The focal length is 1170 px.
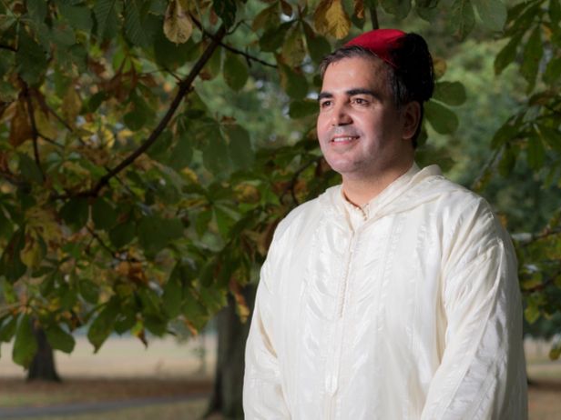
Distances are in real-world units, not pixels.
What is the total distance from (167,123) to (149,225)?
1.34 feet

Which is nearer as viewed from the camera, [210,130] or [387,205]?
[387,205]

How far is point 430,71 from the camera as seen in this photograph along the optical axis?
265cm

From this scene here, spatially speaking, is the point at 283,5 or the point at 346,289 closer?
the point at 346,289

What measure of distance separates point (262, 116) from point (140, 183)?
973 centimetres

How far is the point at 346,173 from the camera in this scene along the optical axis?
2563mm

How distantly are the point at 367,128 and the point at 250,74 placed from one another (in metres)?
12.3

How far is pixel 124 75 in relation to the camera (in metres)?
4.69

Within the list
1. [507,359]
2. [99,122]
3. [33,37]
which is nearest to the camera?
[507,359]

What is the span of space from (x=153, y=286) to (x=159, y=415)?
513 inches

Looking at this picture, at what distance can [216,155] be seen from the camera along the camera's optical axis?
4.38m

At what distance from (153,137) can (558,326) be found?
56.2ft

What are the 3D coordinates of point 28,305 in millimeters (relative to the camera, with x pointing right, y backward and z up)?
(-1013, -4729, -387)

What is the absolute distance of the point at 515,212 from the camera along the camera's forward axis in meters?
17.8

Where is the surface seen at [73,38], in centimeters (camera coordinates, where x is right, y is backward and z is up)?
(-60, -340, 50)

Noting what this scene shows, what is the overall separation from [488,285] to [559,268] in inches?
152

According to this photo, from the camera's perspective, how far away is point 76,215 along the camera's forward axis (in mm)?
4578

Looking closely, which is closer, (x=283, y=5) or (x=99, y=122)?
(x=283, y=5)

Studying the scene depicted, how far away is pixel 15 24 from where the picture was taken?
3.40 m

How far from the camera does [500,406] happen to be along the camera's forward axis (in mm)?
2314

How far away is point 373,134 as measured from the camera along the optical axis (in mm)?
2499

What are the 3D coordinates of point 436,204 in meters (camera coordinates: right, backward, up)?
(0.33, -2.50, 0.01)

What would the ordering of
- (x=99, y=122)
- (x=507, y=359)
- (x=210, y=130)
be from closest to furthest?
(x=507, y=359)
(x=210, y=130)
(x=99, y=122)
